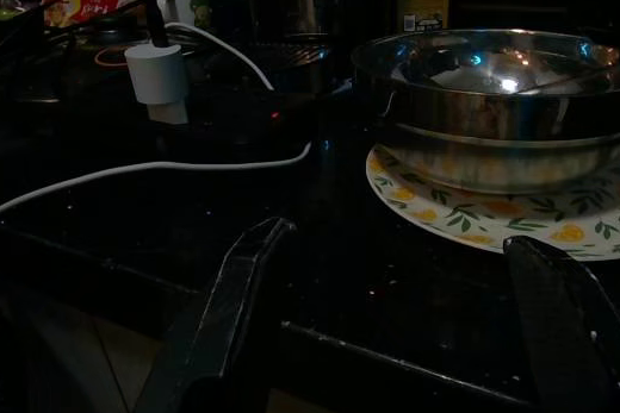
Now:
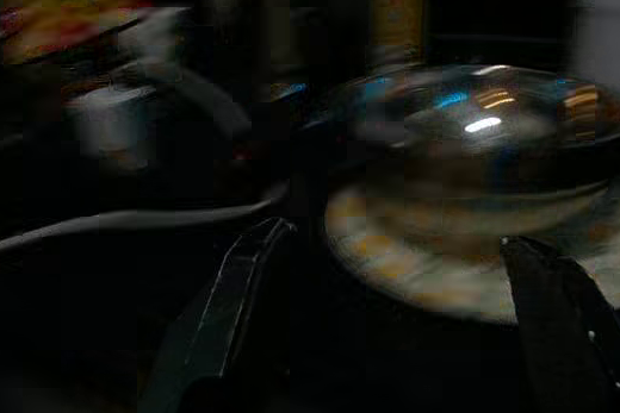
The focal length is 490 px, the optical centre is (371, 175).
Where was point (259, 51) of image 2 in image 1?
[287, 19]
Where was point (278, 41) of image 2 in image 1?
[307, 7]
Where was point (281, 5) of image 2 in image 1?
out of view
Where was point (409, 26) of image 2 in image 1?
out of view
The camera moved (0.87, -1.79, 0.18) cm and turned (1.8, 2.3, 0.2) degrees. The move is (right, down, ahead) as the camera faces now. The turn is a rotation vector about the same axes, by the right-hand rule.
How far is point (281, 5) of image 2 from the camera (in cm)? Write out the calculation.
Same point in image 1: out of view, so can't triangulate
Estimated depth ~ 48.0 cm
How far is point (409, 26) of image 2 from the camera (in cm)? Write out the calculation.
Same point in image 1: out of view, so can't triangulate
Estimated depth ~ 58.2 cm
